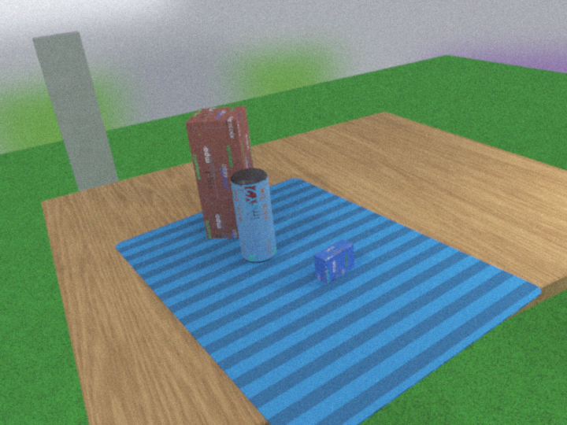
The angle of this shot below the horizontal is 27 deg.
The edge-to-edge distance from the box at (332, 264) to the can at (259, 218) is 3.3 inches.
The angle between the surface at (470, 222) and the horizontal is 0 deg.
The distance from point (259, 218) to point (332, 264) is 4.8 inches.
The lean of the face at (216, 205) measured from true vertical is 0 deg.
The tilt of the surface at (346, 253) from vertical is 1 deg.
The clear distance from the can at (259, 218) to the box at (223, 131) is 1.2 inches.
